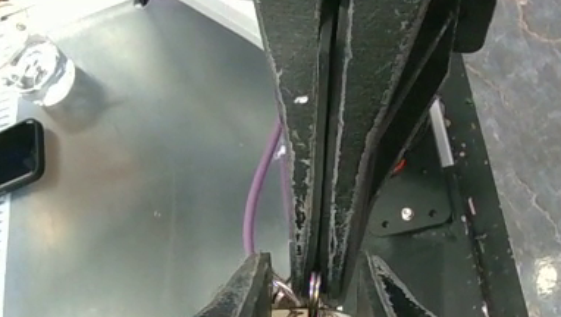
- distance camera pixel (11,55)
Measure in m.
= 0.716
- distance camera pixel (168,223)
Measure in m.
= 0.615
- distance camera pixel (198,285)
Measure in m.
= 0.576
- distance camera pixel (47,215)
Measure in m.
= 0.677
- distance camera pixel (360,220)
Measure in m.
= 0.149
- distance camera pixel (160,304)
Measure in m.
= 0.583
